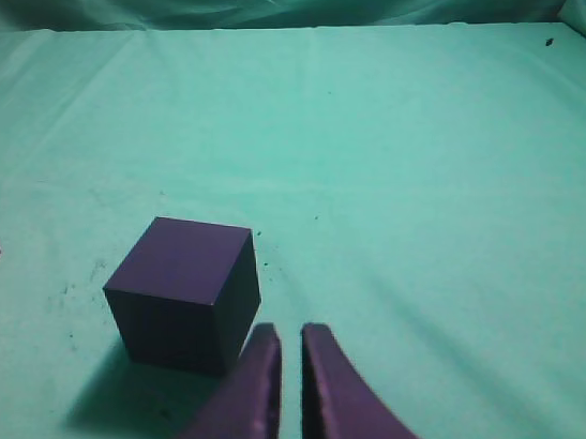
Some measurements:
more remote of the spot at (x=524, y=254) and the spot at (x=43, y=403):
The spot at (x=524, y=254).
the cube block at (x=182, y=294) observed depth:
234 millimeters.
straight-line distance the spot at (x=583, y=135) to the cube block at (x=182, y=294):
346 millimeters.
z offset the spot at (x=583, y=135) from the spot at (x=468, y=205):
59 millimeters.
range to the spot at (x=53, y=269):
333 millimeters.
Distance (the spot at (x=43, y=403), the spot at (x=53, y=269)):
99 millimeters.
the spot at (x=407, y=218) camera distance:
351 millimeters.
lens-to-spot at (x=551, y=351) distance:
265 millimeters.
